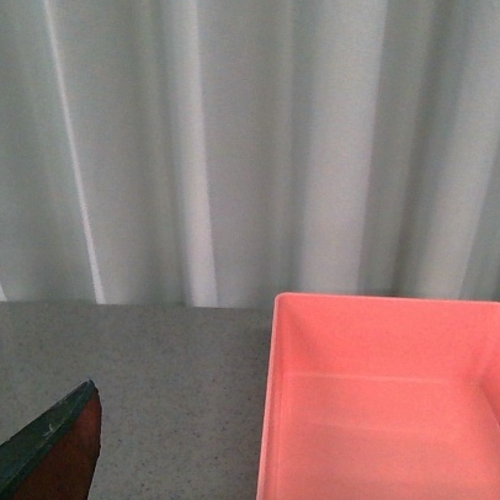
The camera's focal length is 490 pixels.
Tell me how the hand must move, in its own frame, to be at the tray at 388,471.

right 11.2 centimetres, then down 29.9 centimetres, then forward 22.6 centimetres

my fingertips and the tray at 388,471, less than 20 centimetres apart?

no

